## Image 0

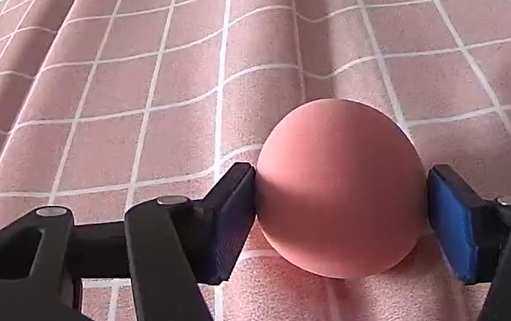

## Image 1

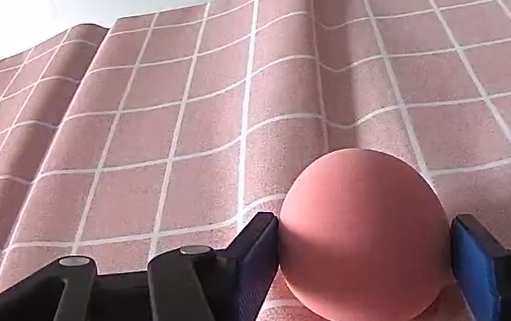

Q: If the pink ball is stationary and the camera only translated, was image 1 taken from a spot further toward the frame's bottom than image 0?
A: no
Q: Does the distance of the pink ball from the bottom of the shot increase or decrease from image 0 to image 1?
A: decrease
